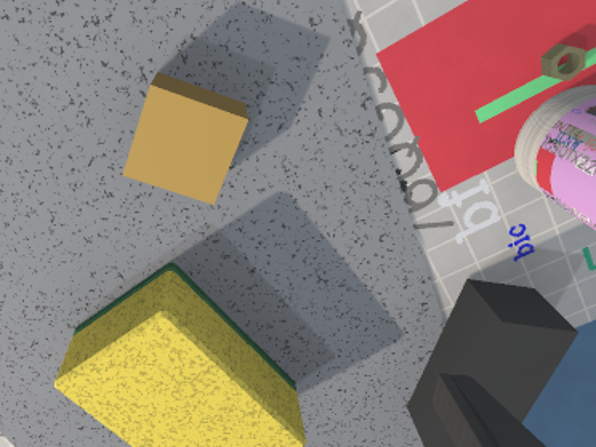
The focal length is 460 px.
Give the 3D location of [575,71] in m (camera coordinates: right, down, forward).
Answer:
(0.109, -0.062, 0.205)

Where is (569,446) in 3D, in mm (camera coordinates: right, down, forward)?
(262, 219, 546)

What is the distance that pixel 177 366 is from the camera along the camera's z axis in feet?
0.685

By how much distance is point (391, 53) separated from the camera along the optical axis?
0.639 feet

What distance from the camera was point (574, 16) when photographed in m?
0.200

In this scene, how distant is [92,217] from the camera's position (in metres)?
0.207

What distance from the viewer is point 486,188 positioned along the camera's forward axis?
9.23 inches

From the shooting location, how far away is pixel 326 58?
190 millimetres

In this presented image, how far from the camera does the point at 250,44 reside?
18.1cm

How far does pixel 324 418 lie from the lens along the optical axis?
0.297 m

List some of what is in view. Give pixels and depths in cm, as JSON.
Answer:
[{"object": "block", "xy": [186, 138], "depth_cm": 17.2}, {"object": "nut", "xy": [571, 64], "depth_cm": 20.7}, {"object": "sponge", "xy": [183, 383], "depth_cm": 21.5}]
